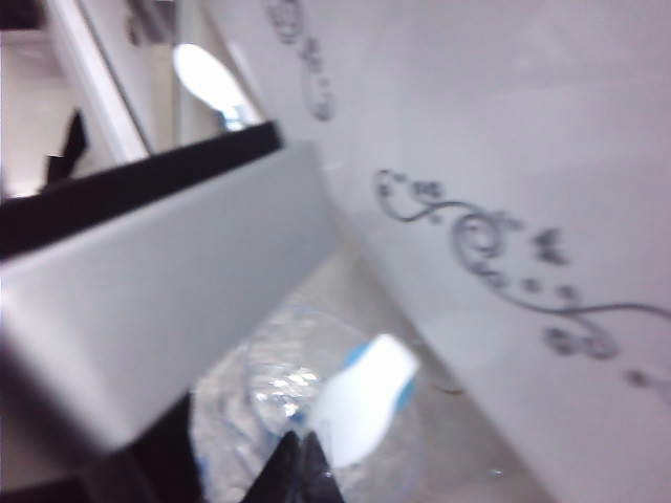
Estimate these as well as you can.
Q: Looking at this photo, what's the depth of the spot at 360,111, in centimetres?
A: about 12.7 cm
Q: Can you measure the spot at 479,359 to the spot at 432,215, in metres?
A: about 0.038 m
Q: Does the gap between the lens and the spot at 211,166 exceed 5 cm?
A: yes
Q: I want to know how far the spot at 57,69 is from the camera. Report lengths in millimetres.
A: about 1307 mm
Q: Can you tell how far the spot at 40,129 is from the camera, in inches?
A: about 46.0 in
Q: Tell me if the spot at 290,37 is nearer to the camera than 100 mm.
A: no
